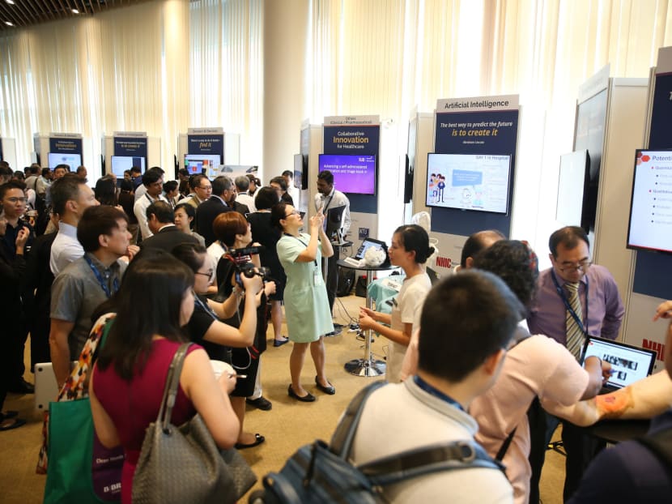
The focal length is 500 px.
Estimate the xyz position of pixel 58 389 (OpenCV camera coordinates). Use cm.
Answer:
(-125, 62, 223)

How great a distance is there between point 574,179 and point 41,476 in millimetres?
3936

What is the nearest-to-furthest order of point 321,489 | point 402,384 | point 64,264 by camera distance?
1. point 321,489
2. point 402,384
3. point 64,264

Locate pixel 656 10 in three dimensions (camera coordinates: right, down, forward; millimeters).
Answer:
(2868, -2157, 4438)

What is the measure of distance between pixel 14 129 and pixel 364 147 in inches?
535

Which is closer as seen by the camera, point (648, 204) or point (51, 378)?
point (51, 378)

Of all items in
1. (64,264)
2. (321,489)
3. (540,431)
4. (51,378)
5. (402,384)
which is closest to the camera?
(321,489)

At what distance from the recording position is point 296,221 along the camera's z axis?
11.2 ft

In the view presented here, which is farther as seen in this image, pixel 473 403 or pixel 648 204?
pixel 648 204

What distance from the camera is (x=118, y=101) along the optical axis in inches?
500

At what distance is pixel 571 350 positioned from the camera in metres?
2.32

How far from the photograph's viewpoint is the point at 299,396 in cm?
367

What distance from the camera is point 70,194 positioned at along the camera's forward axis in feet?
9.14

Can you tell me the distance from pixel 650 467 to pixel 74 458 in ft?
5.08

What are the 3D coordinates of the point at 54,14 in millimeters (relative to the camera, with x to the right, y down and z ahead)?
(-7391, -6242, 13016)

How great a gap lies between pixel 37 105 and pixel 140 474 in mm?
16078

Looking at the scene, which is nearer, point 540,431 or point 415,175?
point 540,431

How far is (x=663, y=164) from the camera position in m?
2.71

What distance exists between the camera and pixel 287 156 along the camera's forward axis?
8836 mm

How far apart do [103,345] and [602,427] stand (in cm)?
154

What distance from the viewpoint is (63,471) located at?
1.53m

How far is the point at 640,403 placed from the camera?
1573mm

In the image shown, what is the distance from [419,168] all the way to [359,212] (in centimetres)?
133
